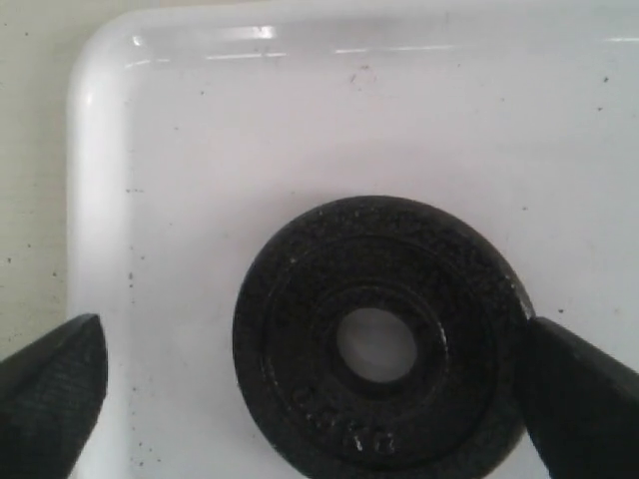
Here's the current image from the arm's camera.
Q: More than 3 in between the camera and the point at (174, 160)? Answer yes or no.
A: Yes
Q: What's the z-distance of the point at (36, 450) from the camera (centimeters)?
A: The estimated depth of the point at (36, 450) from the camera is 9.2 cm.
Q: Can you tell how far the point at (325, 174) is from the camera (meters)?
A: From the lens, the point at (325, 174) is about 0.157 m away.
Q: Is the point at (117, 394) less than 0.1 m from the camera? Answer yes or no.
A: No
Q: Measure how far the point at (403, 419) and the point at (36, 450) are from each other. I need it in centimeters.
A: The 3D distance between the point at (403, 419) and the point at (36, 450) comes to 9.2 cm.
